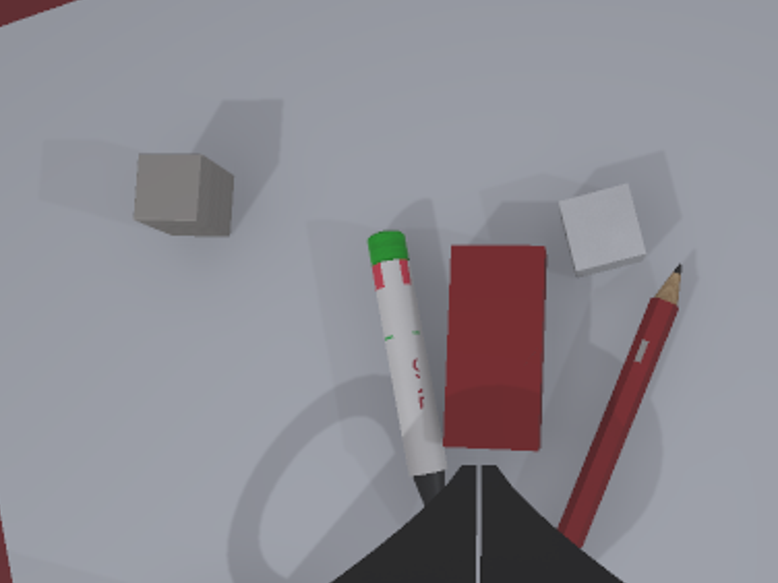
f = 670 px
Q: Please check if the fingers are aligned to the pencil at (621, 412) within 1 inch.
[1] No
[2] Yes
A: 1
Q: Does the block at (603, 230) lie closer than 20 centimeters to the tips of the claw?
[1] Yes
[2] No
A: 1
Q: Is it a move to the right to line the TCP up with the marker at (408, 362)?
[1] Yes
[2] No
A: 2
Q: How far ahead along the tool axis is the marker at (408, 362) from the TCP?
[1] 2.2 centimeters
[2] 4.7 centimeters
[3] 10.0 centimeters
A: 3
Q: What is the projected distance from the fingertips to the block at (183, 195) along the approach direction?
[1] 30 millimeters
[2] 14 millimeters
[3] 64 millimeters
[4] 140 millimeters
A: 4
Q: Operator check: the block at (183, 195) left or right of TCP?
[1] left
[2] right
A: 1
